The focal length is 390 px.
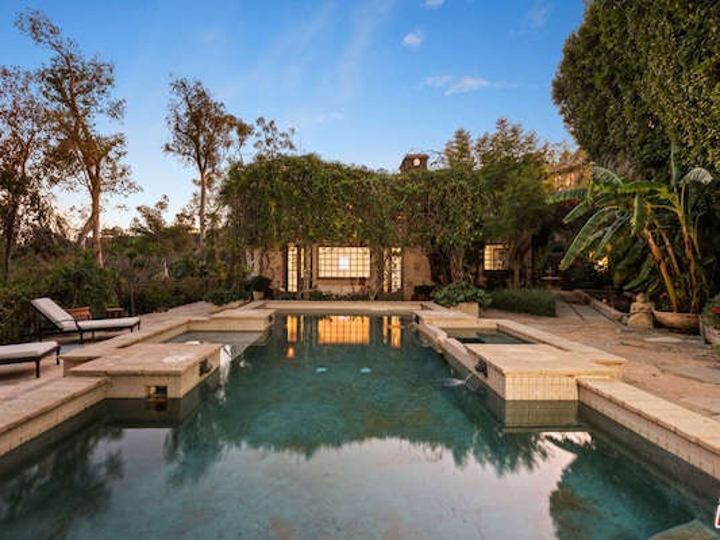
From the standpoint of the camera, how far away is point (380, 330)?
10781 millimetres

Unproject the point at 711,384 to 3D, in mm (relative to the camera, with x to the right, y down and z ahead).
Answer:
(4586, 1494, 5360)

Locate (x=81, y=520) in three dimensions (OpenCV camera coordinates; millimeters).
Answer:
(-2000, 1799, 2755)

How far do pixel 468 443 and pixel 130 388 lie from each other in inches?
165

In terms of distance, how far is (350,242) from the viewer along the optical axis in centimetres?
1553

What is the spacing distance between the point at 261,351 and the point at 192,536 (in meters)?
5.68

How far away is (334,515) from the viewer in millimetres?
2917

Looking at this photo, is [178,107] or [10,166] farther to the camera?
[178,107]

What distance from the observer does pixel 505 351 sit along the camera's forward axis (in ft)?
20.1

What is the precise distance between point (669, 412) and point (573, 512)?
160cm

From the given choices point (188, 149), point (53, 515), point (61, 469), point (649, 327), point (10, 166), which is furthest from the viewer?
point (188, 149)

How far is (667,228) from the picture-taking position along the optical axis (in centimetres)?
1025

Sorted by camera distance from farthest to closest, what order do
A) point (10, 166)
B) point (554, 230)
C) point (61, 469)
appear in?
point (554, 230), point (10, 166), point (61, 469)

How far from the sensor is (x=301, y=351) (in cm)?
828

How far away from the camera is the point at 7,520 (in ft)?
8.84

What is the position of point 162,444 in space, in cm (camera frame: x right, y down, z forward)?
(-205, 181, 401)

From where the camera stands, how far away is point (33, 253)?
15.2 meters

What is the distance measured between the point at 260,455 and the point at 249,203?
461 inches

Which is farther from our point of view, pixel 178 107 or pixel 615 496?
pixel 178 107

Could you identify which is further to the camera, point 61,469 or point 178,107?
point 178,107

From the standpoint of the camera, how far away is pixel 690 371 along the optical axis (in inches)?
237

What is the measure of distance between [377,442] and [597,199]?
904 cm

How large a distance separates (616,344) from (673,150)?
4.74 metres
